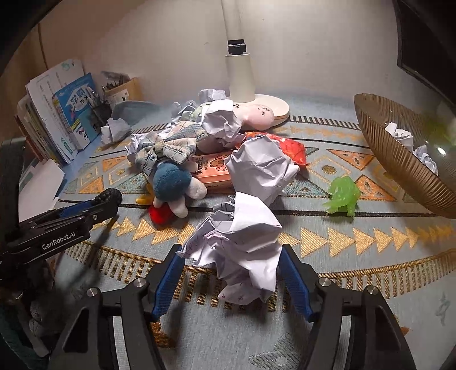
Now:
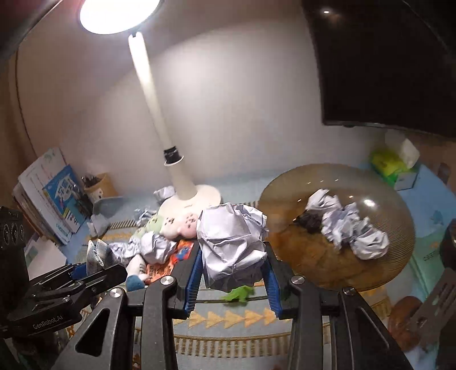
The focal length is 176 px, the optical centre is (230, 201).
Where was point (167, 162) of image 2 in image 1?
[230, 54]
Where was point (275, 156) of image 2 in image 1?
[342, 86]
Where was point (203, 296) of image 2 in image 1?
[289, 205]
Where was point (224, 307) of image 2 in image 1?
[325, 223]
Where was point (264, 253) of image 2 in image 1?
moved
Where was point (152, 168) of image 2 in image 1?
[198, 71]
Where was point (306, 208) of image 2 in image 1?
[388, 132]
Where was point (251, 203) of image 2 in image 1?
[322, 119]
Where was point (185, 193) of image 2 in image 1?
[244, 95]
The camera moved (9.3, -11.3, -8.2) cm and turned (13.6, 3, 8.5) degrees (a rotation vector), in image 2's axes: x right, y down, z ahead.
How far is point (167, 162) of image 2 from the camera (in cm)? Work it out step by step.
Same point in image 1: (230, 54)
Lens distortion: too large to triangulate
Estimated depth: about 37.4 cm
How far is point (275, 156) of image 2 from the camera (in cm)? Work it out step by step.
Same point in image 1: (342, 86)
Lens distortion: too large to triangulate
Estimated depth: about 43.6 cm
